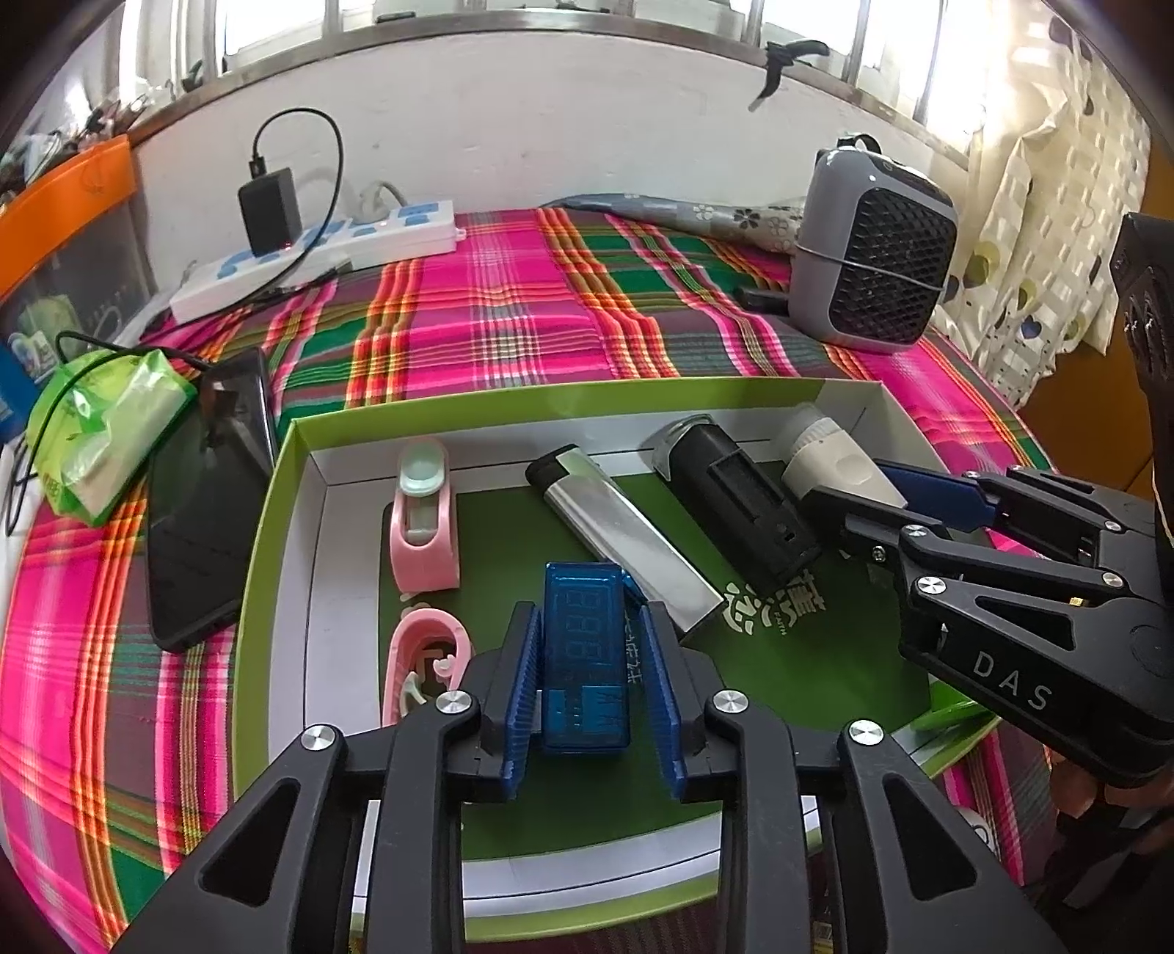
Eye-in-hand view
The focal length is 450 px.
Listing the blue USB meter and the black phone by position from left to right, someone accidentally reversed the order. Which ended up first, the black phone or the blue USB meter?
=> the blue USB meter
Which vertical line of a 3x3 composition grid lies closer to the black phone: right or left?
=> left
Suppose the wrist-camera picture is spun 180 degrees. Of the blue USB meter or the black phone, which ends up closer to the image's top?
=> the blue USB meter
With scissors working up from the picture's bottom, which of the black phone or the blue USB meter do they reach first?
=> the blue USB meter
